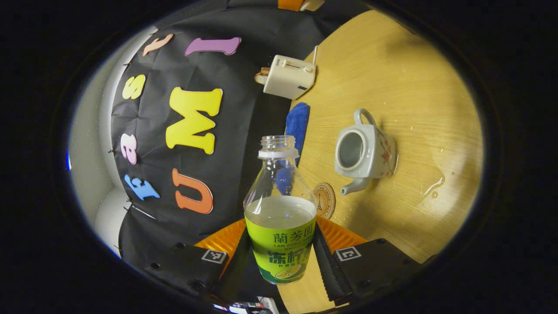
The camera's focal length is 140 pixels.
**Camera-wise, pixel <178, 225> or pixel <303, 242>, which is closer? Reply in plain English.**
Between pixel <303, 242> and pixel <178, 225>, the nearer to the camera turns out to be pixel <303, 242>.

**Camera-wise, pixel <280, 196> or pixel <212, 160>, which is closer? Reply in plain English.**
Between pixel <212, 160> and pixel <280, 196>, the nearer to the camera turns out to be pixel <280, 196>.

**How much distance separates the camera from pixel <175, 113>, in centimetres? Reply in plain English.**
From where the picture was taken, pixel <175, 113> is about 50.5cm away.

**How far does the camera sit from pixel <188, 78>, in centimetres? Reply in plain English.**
The distance from the camera to pixel <188, 78> is 45.5cm.

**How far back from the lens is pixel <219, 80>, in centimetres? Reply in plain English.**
Pixel <219, 80> lies at roughly 50.1cm from the camera.

